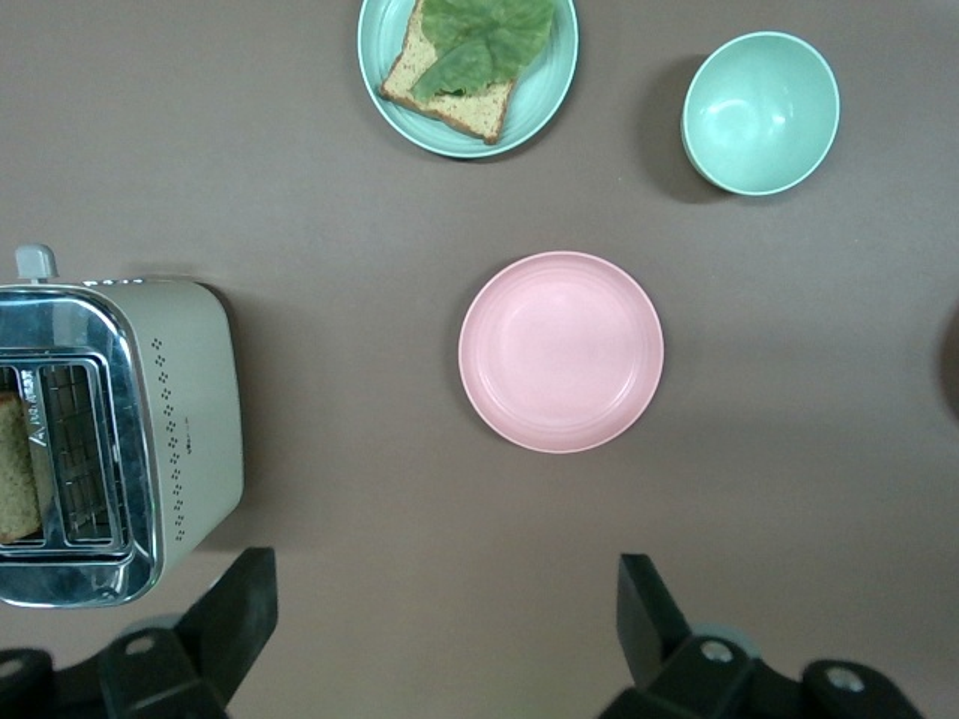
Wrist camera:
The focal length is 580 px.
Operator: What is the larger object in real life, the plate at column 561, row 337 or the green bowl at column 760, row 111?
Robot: the plate
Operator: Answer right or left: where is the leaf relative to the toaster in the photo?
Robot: right
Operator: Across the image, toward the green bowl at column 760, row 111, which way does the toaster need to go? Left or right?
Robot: right
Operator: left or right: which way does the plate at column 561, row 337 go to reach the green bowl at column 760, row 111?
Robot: right
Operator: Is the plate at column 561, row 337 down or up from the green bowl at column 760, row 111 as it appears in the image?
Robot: down
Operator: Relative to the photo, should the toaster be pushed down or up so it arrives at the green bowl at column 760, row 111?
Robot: up
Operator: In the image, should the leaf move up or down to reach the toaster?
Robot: down
